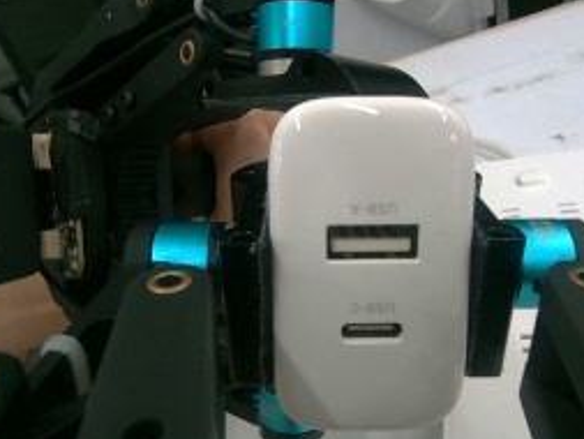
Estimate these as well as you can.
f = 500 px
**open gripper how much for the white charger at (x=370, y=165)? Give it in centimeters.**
~3.4 cm

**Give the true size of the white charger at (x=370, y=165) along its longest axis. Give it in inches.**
~2.3 in

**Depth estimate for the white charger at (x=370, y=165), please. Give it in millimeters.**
~85 mm

